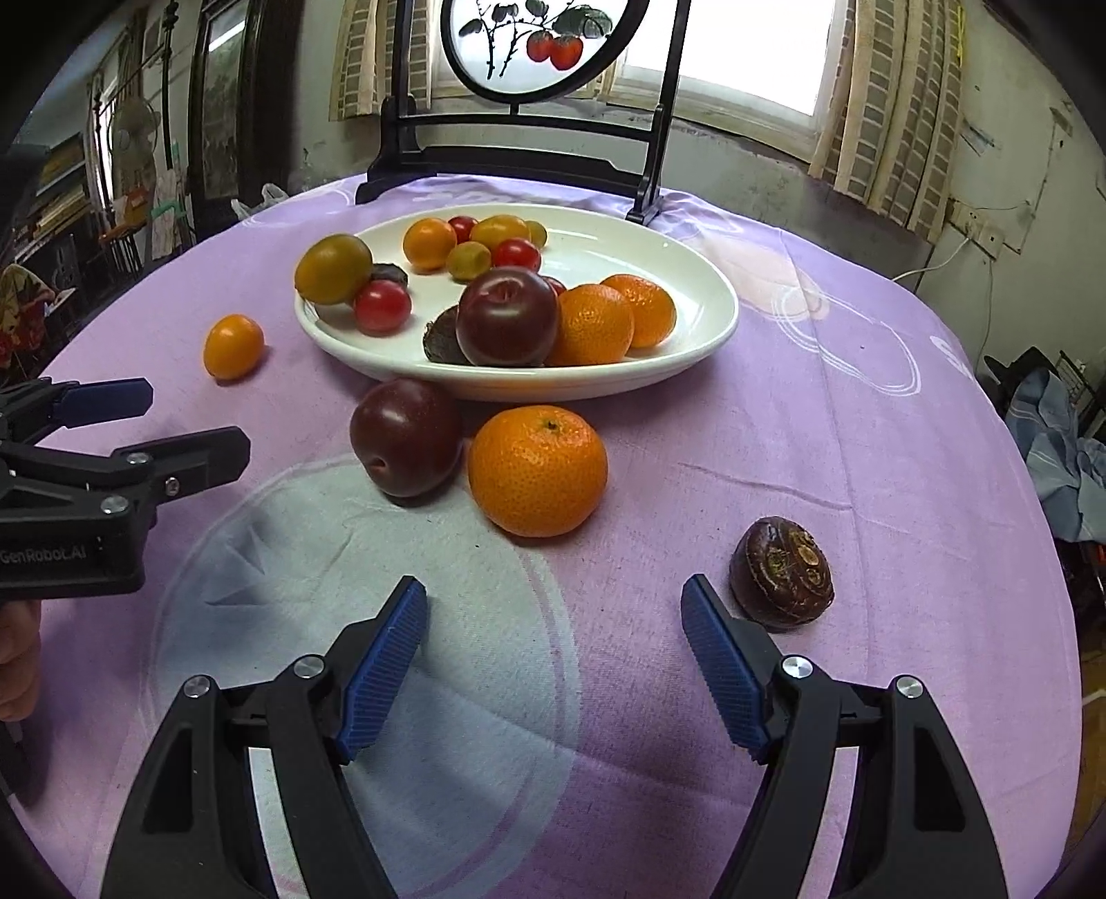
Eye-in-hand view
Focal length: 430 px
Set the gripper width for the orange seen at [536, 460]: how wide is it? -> 4.4 cm
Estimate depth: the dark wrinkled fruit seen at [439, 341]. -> 16.9 cm
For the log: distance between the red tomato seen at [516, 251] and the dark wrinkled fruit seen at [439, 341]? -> 10.9 cm
